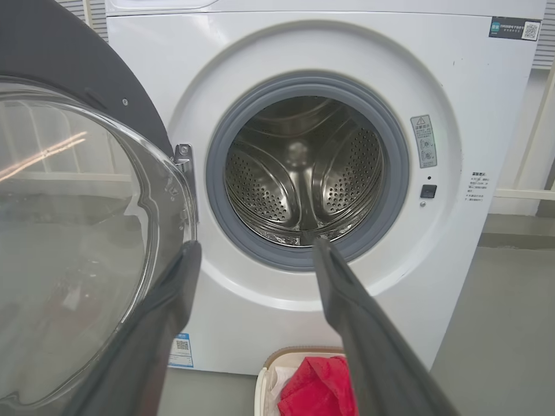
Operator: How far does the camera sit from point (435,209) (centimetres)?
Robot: 47.9 cm
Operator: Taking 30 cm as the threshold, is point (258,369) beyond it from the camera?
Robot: yep
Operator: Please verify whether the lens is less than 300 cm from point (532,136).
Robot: yep
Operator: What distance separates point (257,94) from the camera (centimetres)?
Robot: 42.0 cm
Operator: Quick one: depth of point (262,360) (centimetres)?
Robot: 59.8 cm
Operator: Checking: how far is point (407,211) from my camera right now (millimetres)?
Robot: 485 mm
